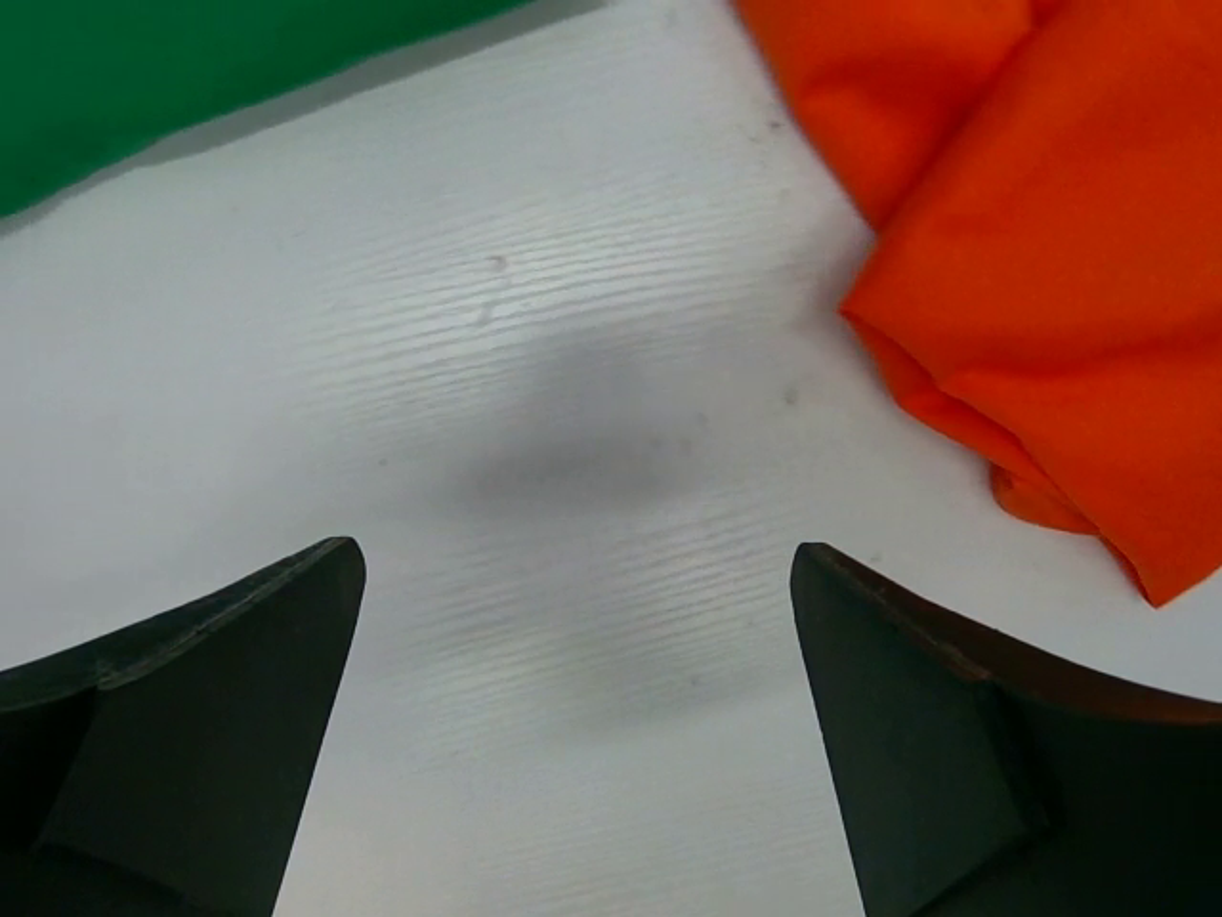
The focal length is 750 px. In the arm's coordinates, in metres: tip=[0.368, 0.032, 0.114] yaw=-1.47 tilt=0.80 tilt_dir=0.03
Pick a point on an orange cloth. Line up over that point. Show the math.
Orange cloth: pixel (1024, 148)
Where the gripper would land: (565, 498)
Offset right in the picture ≈ 0.123 m
Offset up in the picture ≈ 0.101 m
Picture right, in the arm's axes = (cos(yaw), sin(yaw)) = (cos(-1.47), sin(-1.47)) = (0.101, -0.995)
Picture up, in the arm's axes = (-sin(yaw), cos(yaw)) = (0.995, 0.101)
Move = offset right · picture right + offset up · picture up = 0.123 · (0.101, -0.995) + 0.101 · (0.995, 0.101) = (0.113, -0.112) m
New position = tip + move = (0.368, 0.032) + (0.113, -0.112) = (0.481, -0.080) m
Distance to move = √(0.113² + (-0.112)²) = 0.159 m
Lined up before moving (within 0.02 m)? 0.159 ≥ 0.02, so no
